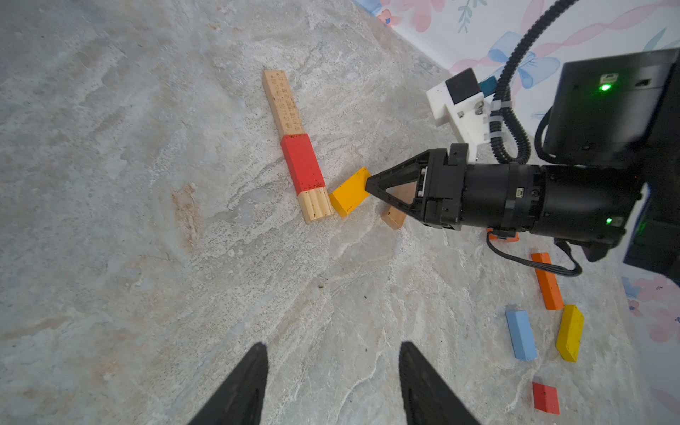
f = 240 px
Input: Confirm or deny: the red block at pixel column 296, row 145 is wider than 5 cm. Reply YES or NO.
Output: NO
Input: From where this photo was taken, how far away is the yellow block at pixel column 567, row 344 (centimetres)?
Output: Somewhere near 37.6 cm.
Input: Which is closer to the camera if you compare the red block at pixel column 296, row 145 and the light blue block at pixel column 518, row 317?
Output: Going with the red block.
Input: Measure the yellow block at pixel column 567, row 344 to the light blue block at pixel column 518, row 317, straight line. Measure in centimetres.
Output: Estimated: 12.4 cm.
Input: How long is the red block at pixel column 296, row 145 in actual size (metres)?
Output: I'd put the red block at pixel column 296, row 145 at 0.058 m.
